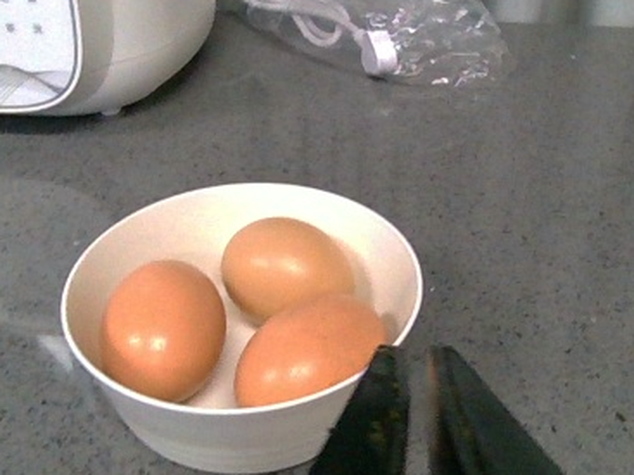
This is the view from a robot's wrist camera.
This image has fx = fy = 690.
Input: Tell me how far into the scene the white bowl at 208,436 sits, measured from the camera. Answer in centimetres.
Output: It's about 20 centimetres away.
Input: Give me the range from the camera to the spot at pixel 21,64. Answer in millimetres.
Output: It's 382 millimetres away.
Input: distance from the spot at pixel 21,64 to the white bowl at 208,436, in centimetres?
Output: About 27 centimetres.
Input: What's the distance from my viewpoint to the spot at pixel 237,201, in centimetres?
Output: It's 28 centimetres away.
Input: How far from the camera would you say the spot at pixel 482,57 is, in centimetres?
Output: Roughly 48 centimetres from the viewpoint.
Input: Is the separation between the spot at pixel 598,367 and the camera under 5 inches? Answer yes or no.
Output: no
